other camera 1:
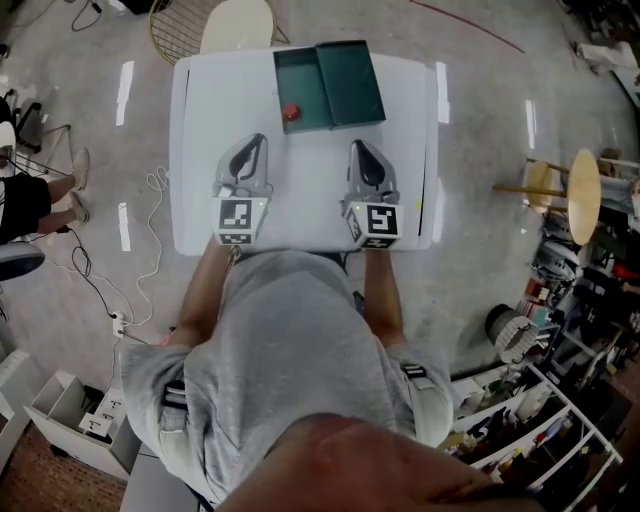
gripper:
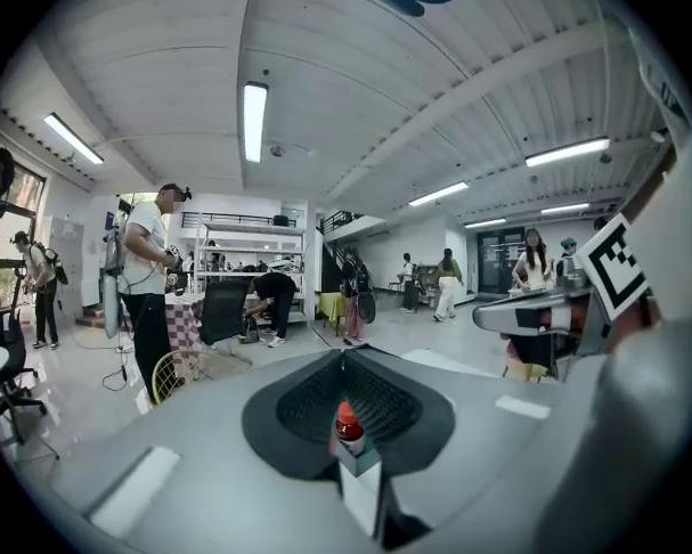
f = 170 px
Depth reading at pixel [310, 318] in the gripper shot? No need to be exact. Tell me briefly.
Its depth is about 3.6 m.

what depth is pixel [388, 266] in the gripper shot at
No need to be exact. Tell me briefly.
It's 6.3 m away.

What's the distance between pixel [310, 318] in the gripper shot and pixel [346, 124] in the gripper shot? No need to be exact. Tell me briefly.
Estimated: 3.5 m.

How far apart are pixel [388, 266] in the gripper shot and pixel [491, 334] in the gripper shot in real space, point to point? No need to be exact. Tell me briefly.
Just about 4.1 m.

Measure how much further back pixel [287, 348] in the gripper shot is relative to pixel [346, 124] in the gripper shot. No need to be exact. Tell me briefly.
by 0.5 m

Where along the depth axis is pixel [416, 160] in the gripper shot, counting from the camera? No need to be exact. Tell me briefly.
About 2.4 m.

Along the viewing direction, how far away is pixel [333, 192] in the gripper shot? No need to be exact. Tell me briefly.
About 3.5 m from the camera.

